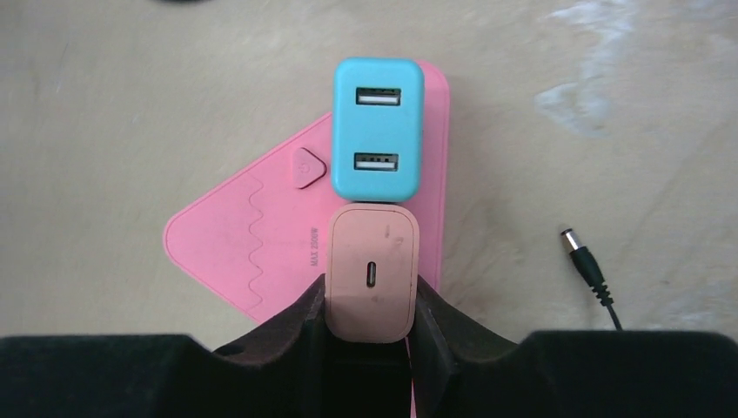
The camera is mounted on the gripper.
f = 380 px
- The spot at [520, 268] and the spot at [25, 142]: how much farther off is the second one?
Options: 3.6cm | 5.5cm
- 5.5cm
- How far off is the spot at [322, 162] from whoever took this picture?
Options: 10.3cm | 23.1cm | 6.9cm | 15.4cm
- 15.4cm
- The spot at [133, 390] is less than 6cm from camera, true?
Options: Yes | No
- Yes
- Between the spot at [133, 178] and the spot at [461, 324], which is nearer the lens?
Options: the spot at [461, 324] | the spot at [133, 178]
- the spot at [461, 324]
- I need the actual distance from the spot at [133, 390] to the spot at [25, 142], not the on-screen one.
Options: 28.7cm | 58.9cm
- 28.7cm
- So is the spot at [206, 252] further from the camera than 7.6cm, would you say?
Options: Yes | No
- Yes
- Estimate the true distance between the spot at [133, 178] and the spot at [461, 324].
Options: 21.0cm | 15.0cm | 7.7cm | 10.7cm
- 21.0cm
